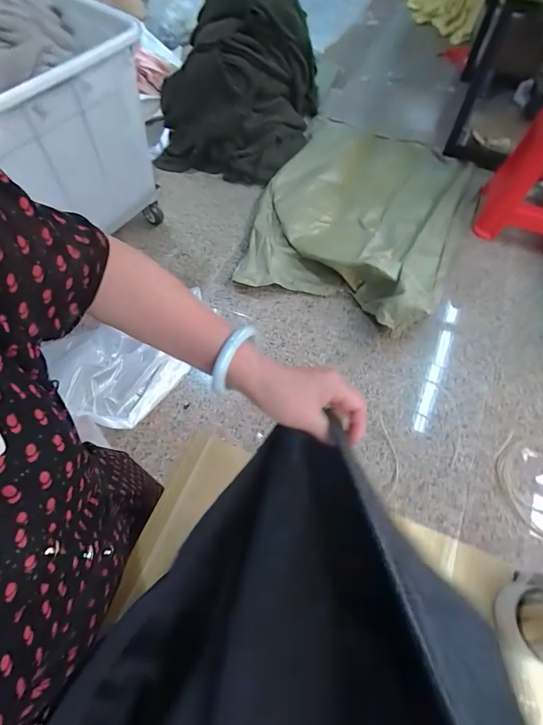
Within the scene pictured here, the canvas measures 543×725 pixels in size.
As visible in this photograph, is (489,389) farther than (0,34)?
Yes

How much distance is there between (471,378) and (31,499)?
58.82 inches

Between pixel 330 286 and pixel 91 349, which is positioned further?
pixel 330 286

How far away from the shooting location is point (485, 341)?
1493 millimetres

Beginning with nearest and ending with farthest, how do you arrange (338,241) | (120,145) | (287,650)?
(287,650), (120,145), (338,241)

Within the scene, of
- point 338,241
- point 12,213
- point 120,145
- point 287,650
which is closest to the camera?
point 12,213

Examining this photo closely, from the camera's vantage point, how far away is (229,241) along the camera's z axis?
5.774 ft

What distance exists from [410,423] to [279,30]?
179.7 cm

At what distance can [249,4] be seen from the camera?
1.758 m

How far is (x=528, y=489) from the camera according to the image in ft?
3.975

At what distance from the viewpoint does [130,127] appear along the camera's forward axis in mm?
1385

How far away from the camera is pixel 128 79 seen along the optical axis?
1.264 m

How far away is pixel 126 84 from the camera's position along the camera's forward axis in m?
1.268

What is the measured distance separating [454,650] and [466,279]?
168.8 cm

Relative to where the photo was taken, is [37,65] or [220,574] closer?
[220,574]

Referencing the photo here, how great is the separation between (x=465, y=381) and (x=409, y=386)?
21.4 centimetres

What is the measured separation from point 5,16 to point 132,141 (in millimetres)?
448

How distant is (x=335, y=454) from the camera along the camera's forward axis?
1.130ft

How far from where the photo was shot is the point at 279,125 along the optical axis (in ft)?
6.152

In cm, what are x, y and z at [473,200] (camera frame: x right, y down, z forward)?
(95.8, -77.1, 176.5)

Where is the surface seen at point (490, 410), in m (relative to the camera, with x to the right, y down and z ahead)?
(0.804, 0.177, 1.361)

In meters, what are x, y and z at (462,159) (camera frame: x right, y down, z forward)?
(1.013, -1.075, 1.968)

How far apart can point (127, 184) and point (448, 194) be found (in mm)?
1519
